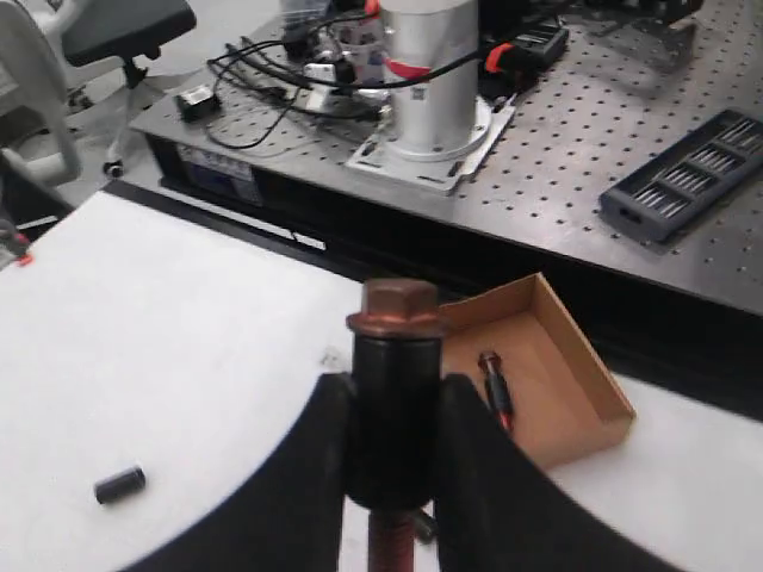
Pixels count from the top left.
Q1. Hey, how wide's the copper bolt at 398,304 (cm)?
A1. 1.6 cm

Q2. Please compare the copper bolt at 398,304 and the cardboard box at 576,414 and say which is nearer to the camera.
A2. the copper bolt

